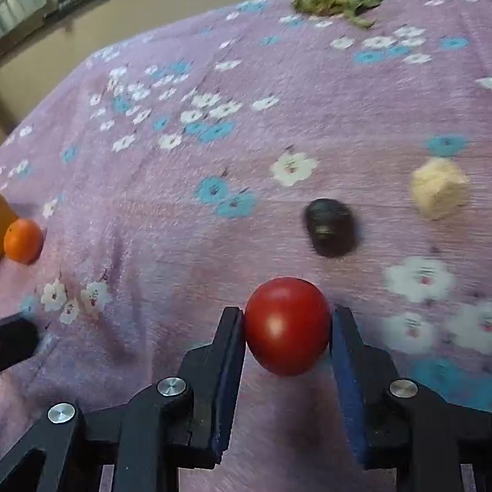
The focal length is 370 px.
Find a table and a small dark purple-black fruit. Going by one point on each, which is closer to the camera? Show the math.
Table: at (406, 111), depth ≈ 22.1 cm
Small dark purple-black fruit: at (329, 226), depth ≈ 15.5 cm
Comparison: 15.5 < 22.1
Closer: small dark purple-black fruit
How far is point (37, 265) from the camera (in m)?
0.227
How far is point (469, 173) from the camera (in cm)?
17.4
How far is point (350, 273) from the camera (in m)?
0.157
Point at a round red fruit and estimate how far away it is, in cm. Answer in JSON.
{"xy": [286, 325], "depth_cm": 10.7}
